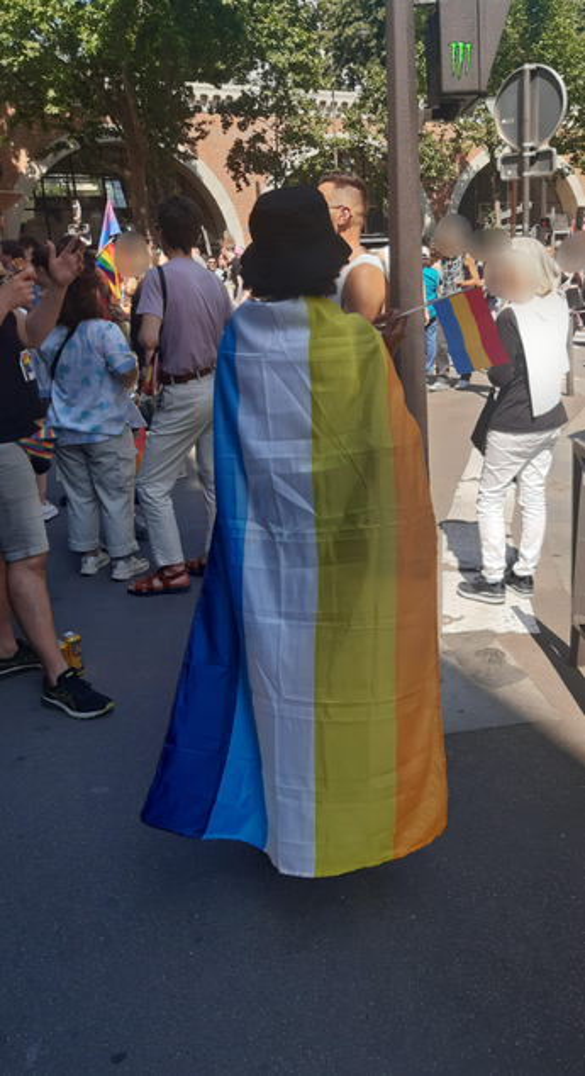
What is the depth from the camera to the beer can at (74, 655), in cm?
375.4
